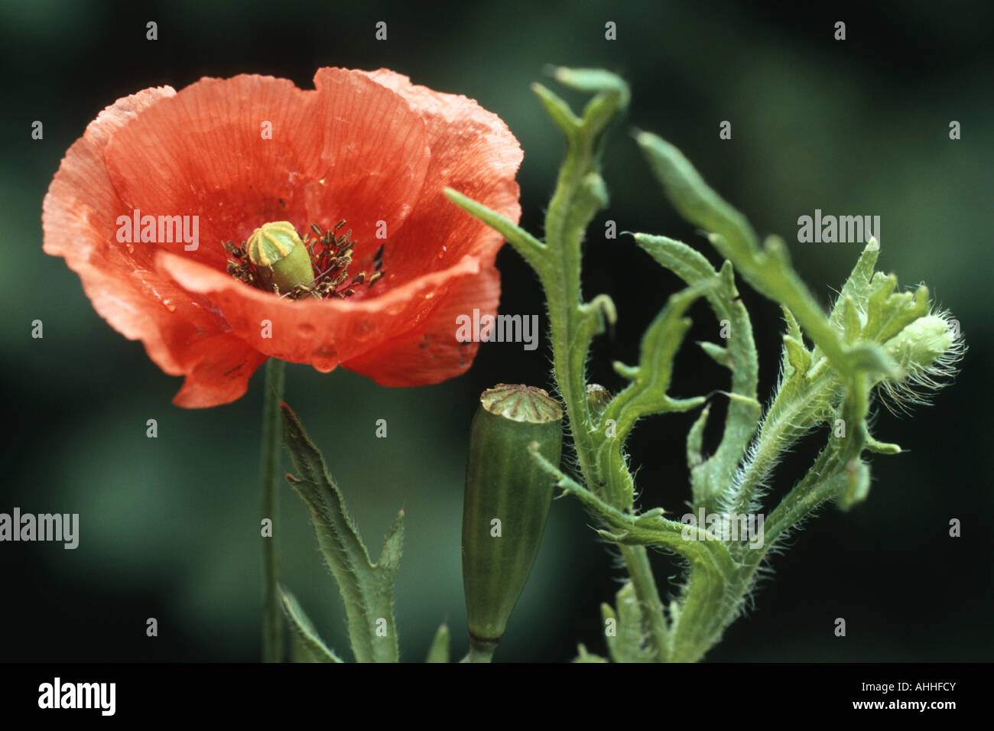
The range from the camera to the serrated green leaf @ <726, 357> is 5 inches.
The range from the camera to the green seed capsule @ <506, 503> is 5 inches.
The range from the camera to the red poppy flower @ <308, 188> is 6 inches.
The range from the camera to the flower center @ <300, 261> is 6 inches.
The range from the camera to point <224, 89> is 6 inches.
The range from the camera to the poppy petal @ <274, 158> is 6 inches.
